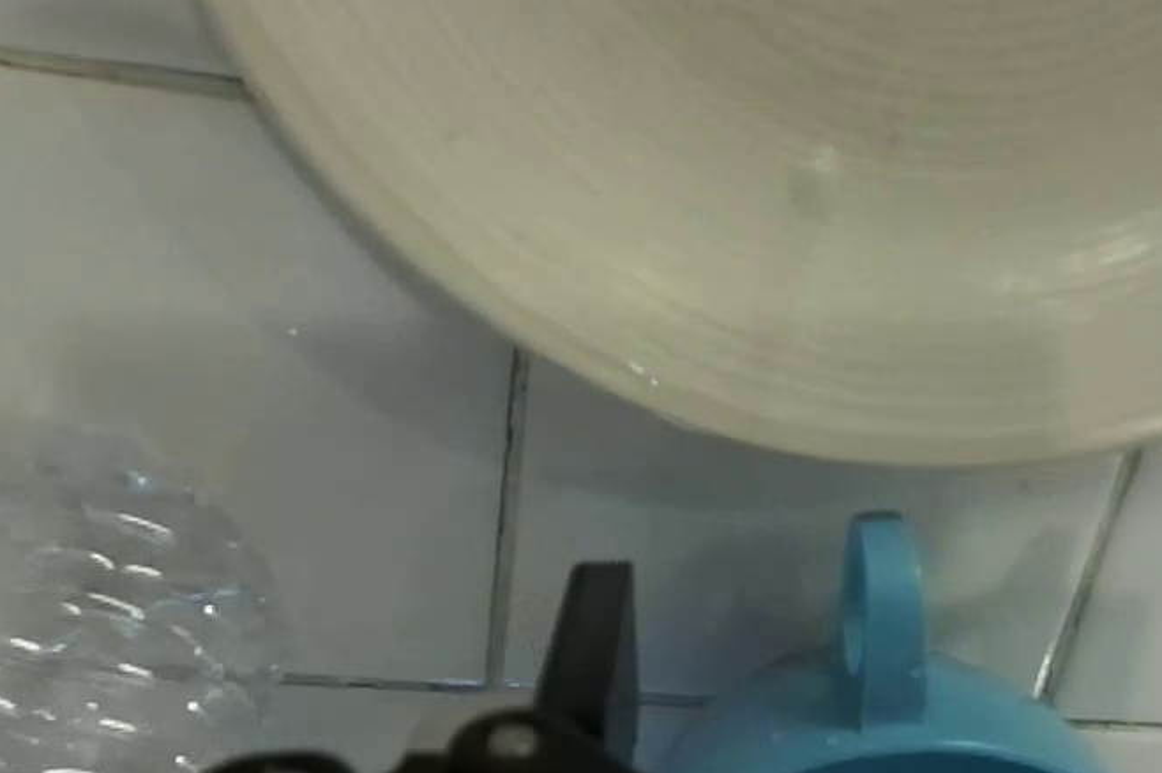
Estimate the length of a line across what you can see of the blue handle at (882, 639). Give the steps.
Actual size ≈ 3.3 cm
Edges: (882, 512), (882, 724)
Size in pixels = 724 - 512 = 212 px
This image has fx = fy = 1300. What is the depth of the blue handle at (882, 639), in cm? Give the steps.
Distance from the camera = focal length · actual size / size in pixels = 1300 · 3.3 / 212 = 20.2 cm
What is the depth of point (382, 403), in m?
0.22
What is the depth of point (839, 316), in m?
0.20
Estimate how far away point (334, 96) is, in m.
0.17
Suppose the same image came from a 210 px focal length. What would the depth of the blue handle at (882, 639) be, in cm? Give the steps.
Distance from the camera = focal length · actual size / size in pixels = 210 · 3.3 / 212 = 3.3 cm
